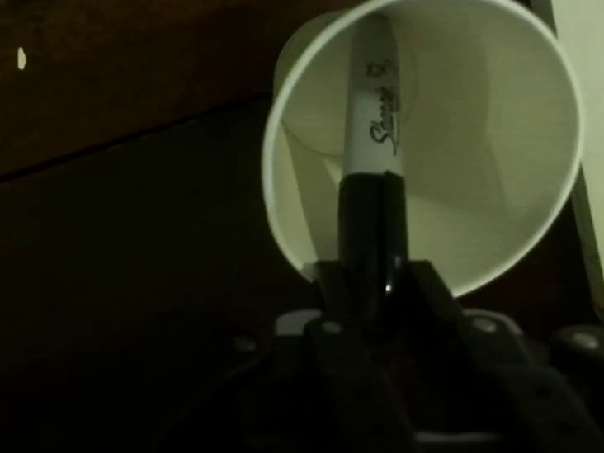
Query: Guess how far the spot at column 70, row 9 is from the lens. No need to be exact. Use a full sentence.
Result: The camera sees the spot at column 70, row 9 at a depth of 244 millimetres.
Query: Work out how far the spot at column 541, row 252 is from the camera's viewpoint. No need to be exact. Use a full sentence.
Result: Judging by eye, the spot at column 541, row 252 is 312 millimetres from the camera.
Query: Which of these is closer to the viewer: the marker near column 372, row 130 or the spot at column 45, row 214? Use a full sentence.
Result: Of the marker near column 372, row 130 and the spot at column 45, row 214, nearest the camera position is the marker near column 372, row 130.
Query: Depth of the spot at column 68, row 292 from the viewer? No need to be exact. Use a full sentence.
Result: The spot at column 68, row 292 lies at roughly 291 millimetres from the camera.
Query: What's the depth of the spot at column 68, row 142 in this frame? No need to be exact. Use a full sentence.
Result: The distance from the camera to the spot at column 68, row 142 is 264 millimetres.
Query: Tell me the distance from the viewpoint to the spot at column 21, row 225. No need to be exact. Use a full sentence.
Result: The distance between the camera and the spot at column 21, row 225 comes out to 274 millimetres.
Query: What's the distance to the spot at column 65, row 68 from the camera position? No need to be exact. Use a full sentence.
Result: The depth at the spot at column 65, row 68 is 252 millimetres.
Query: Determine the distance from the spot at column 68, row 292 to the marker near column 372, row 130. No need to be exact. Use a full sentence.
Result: The marker near column 372, row 130 lies at a distance from the spot at column 68, row 292 of about 185 millimetres.
